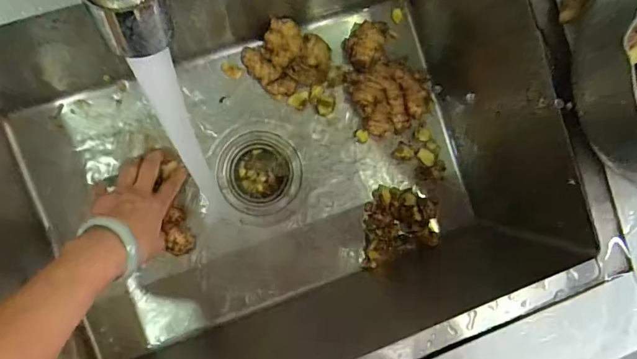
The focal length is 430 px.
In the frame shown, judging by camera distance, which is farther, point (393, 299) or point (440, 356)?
point (393, 299)

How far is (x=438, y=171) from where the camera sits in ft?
2.021

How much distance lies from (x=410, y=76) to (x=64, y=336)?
0.469 metres

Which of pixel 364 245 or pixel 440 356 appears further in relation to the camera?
pixel 364 245

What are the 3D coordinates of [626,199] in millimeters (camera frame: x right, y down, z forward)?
(287, 18, 405)

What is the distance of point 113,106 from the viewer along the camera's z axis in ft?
1.773

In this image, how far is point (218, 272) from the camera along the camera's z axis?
1.866ft

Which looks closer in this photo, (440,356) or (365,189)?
(440,356)

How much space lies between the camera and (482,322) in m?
0.400

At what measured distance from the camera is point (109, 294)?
54.0cm

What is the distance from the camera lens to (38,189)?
52.1 cm

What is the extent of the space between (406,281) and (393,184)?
5.15 inches

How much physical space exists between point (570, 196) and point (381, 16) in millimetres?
333

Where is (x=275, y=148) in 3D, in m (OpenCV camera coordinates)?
(-0.057, -0.042, 0.583)

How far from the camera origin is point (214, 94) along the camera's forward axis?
0.557 metres

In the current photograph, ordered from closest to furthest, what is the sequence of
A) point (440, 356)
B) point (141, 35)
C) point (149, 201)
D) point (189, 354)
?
point (141, 35) < point (440, 356) < point (149, 201) < point (189, 354)

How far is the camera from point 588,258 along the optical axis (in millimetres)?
428

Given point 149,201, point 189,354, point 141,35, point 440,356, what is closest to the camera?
point 141,35

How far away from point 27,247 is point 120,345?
0.185m

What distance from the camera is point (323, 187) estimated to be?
0.588 metres

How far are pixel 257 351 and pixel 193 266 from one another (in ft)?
0.449

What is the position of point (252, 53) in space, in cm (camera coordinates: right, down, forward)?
(-8.4, -16.0, 55.4)

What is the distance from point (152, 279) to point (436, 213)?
38.9 cm
